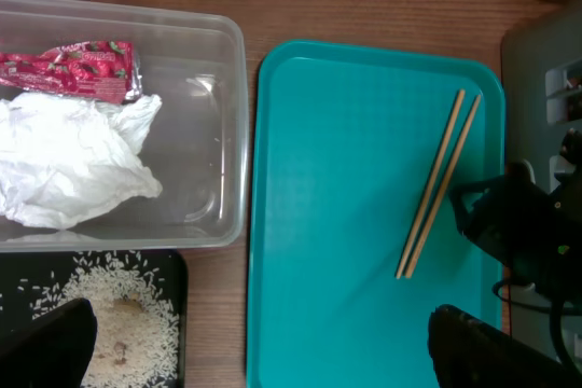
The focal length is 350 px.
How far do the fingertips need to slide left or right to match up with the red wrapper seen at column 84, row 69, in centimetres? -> My estimate is 16.4 cm left.
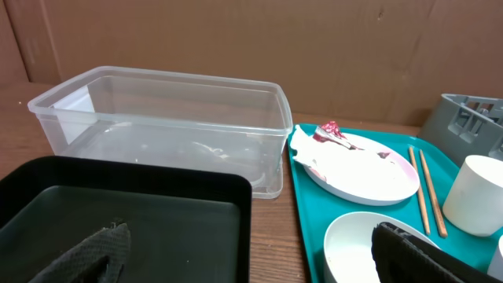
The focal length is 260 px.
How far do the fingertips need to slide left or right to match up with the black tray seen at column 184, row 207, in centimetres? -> My estimate is 8.4 cm left.
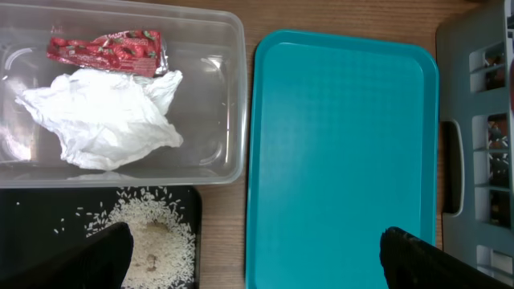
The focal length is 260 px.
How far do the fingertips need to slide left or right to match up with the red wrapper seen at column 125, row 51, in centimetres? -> My estimate is 16.5 cm left.
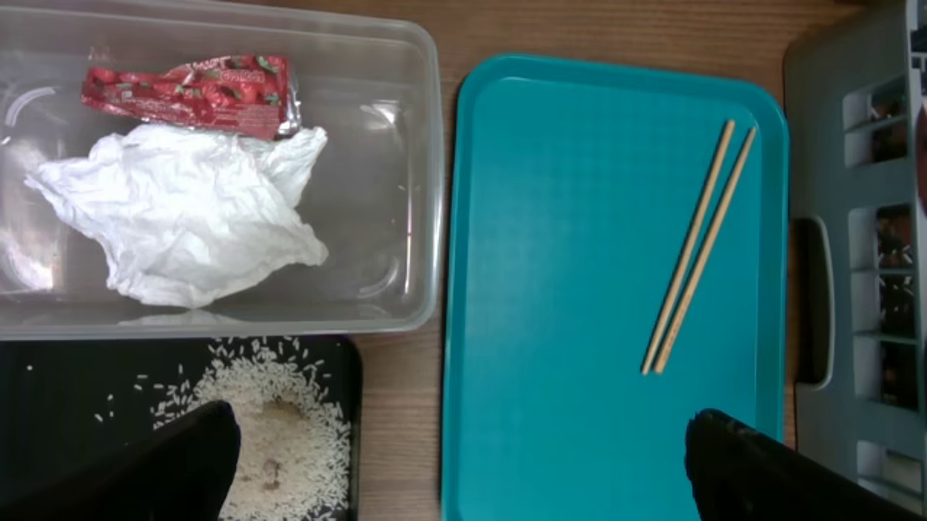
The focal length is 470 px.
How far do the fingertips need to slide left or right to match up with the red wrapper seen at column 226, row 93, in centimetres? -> My estimate is 16.3 cm left.
